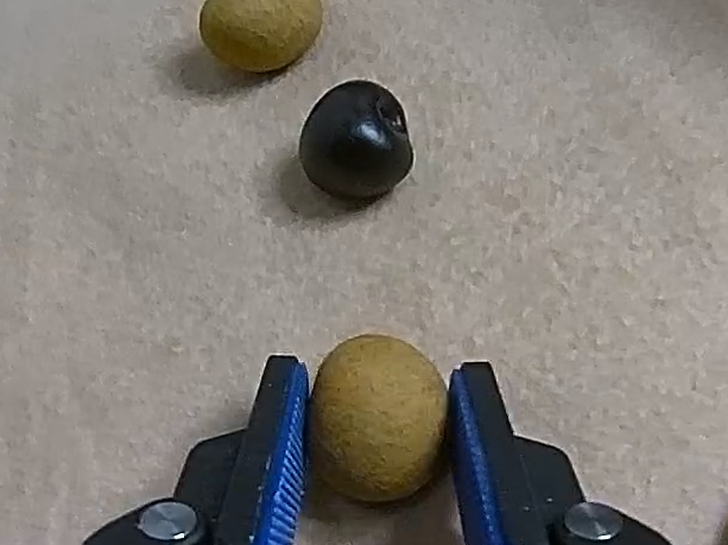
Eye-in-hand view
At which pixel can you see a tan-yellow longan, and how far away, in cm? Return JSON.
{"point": [378, 432], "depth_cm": 11}
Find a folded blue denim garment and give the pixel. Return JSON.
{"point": null}
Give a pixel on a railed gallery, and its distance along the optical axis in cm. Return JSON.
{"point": null, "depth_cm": null}
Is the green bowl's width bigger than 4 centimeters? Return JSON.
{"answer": null}
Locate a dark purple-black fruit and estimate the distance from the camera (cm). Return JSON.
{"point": [354, 137], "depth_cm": 14}
